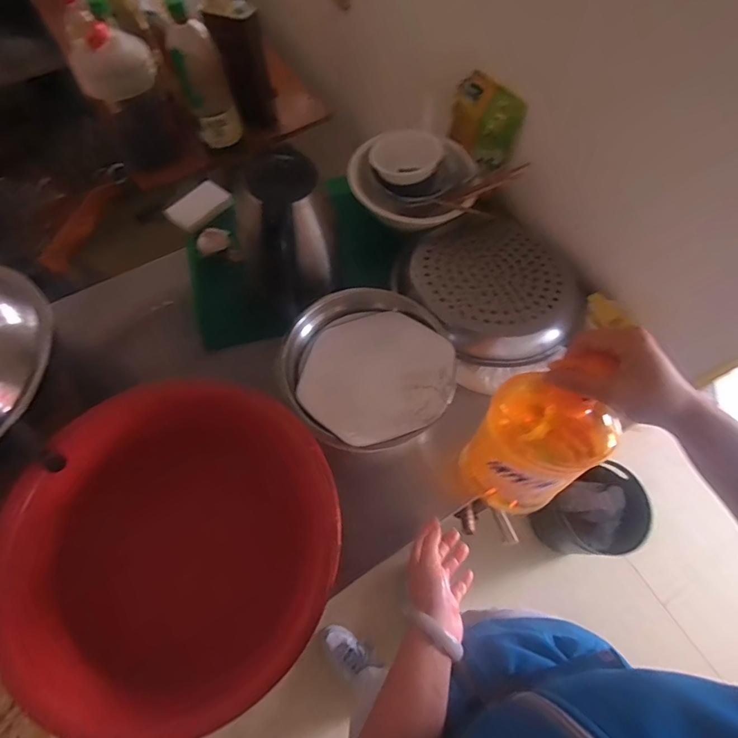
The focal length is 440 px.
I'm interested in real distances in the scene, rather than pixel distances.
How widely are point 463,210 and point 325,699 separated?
1220 millimetres

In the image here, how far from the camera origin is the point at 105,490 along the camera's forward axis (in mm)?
447

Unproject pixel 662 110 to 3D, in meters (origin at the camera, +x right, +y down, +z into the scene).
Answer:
(0.420, -0.370, 0.629)

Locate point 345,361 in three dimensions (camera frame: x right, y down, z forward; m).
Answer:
(-0.032, -0.010, 0.607)

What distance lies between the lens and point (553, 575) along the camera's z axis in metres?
1.35

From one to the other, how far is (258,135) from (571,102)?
2.211 ft

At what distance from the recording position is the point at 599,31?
0.62 meters

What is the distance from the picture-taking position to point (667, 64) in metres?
0.58

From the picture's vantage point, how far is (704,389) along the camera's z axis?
0.94 meters

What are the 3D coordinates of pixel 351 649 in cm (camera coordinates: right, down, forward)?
(-4.4, 70.3, 109.7)

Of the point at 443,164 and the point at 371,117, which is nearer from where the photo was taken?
the point at 443,164

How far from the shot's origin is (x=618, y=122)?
2.271 feet

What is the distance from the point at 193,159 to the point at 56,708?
972 mm

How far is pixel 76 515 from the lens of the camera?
1.410 feet

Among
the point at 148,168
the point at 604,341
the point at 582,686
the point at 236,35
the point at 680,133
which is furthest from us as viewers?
the point at 148,168

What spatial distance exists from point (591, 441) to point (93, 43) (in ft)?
3.26

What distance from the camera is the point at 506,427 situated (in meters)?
0.45

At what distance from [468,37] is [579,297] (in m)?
0.53

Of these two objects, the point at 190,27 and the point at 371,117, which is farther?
the point at 371,117

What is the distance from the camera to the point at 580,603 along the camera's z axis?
1.30 m

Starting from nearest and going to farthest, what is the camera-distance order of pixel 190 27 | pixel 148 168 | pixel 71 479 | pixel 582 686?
pixel 582 686, pixel 71 479, pixel 190 27, pixel 148 168

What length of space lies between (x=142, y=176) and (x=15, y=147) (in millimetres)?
898

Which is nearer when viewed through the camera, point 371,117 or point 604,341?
point 604,341
